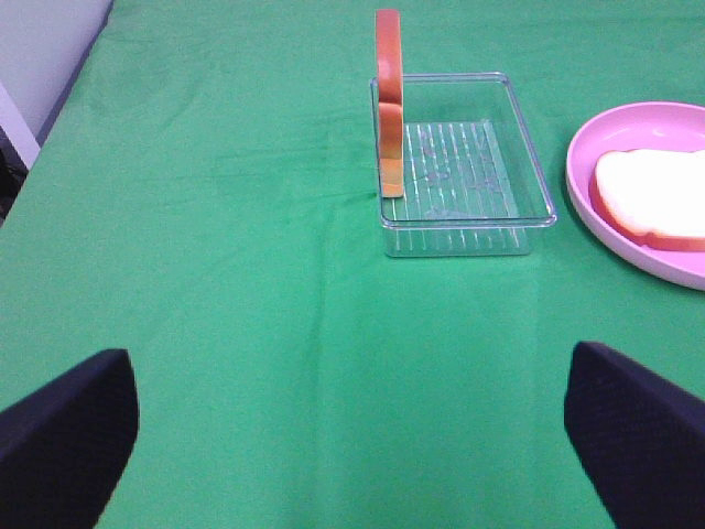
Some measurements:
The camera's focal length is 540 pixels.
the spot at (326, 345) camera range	39.9 cm
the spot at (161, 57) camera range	63.9 cm
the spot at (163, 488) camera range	33.9 cm
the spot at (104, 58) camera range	63.9 cm
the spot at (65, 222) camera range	47.9 cm
